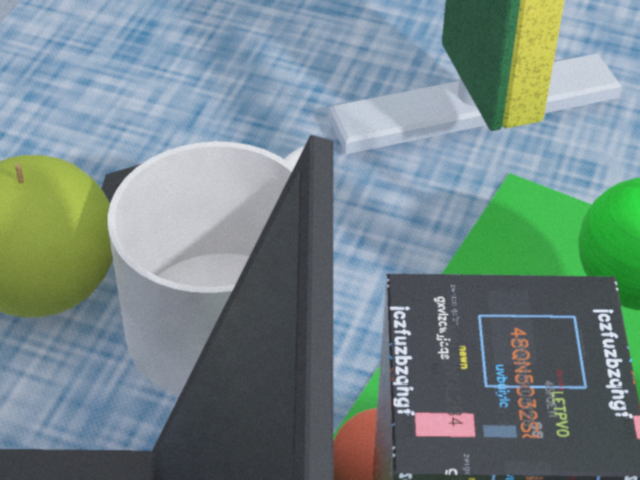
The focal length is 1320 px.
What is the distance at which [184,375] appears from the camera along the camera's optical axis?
0.583 metres

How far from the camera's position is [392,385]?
37.2 cm

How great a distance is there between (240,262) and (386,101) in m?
0.133

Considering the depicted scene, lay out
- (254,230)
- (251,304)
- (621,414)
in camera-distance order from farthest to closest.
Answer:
(254,230) > (251,304) > (621,414)

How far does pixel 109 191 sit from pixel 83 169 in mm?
46

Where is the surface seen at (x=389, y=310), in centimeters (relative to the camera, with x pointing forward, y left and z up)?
(39.0, -2.1, -2.1)

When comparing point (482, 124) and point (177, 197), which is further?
point (482, 124)

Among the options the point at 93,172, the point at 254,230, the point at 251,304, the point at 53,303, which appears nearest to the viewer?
the point at 251,304

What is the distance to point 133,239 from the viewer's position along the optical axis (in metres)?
0.605

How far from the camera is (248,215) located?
0.629 m

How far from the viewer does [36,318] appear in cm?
62.7

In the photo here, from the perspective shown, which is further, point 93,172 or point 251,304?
point 93,172

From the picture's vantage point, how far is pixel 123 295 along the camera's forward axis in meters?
0.576

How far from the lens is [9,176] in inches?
23.30

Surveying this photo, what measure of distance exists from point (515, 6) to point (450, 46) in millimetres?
90

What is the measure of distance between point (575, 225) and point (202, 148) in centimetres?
19.9

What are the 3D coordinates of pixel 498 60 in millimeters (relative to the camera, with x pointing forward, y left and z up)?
(607, -82, 83)

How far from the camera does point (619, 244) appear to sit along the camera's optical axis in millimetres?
534

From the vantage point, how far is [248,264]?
47.0cm

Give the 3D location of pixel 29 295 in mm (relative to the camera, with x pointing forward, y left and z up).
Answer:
(588, 130, -25)

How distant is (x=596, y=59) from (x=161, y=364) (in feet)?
1.036

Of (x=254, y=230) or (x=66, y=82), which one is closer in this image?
(x=254, y=230)

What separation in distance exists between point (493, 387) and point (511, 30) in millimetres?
262
